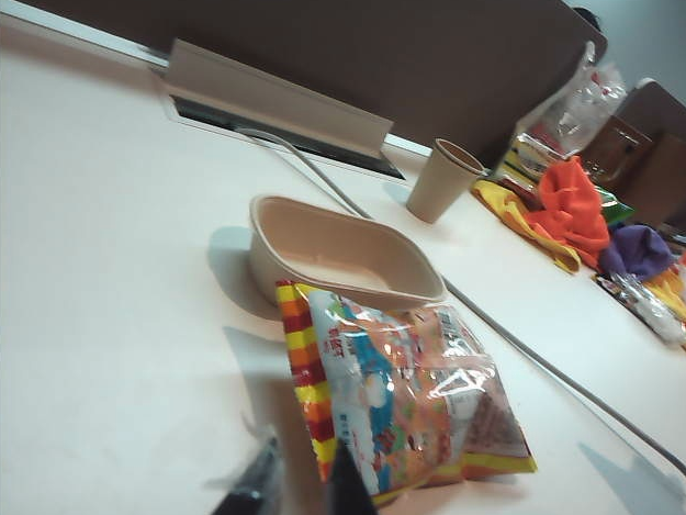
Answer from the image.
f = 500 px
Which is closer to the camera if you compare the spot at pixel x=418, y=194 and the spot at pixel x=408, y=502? spot at pixel x=408, y=502
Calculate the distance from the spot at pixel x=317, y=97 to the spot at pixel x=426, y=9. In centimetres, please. 21.1
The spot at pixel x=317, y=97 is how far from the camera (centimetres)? 74.1
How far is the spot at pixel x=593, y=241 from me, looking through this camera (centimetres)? 90.5
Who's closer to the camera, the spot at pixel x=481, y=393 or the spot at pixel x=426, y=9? spot at pixel x=481, y=393
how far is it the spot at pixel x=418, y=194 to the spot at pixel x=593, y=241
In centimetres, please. 41.1
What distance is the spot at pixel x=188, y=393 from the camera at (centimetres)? 29.6
